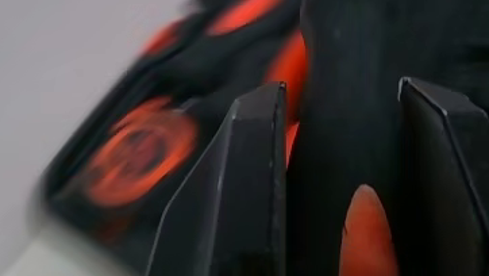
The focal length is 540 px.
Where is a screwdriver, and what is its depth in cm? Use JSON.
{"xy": [346, 145], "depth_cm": 8.5}
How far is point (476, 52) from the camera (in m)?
0.224
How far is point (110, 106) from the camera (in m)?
0.259
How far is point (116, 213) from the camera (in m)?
0.216
